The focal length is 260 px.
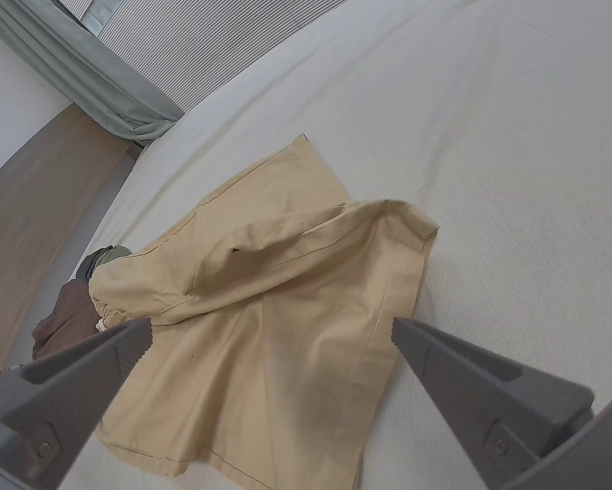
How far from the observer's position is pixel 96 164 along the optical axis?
92.5cm

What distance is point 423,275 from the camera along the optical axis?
172 millimetres

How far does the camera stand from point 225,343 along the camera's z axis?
8.89 inches

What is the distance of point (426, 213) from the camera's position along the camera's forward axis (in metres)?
0.191

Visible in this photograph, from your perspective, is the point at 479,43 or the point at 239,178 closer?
the point at 479,43

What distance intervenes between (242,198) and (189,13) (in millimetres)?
1102

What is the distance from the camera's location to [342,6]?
65.2 cm

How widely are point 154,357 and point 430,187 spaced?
0.344 meters

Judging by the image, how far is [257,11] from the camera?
2.667 feet

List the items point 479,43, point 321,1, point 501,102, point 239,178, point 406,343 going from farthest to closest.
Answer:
point 321,1
point 239,178
point 479,43
point 501,102
point 406,343

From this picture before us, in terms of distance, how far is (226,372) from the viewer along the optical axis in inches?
8.32

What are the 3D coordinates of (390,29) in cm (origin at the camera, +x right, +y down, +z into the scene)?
(17.1, -38.1, 36.5)

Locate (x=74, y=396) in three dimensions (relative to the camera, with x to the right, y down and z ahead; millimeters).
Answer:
(-55, 42, 46)

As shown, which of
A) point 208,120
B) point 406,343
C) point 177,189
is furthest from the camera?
point 208,120

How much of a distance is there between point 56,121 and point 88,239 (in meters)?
0.592

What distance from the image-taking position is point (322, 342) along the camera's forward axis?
165 millimetres

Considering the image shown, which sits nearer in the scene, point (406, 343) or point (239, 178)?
point (406, 343)

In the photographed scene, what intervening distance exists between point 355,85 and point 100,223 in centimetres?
107.6

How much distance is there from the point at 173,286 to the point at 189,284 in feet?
0.206

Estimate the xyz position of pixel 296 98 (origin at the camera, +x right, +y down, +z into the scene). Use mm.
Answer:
(-13, -263, 420)

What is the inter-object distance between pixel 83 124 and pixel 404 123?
1411mm

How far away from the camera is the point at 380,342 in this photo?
158mm

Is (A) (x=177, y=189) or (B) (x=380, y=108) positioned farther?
(A) (x=177, y=189)
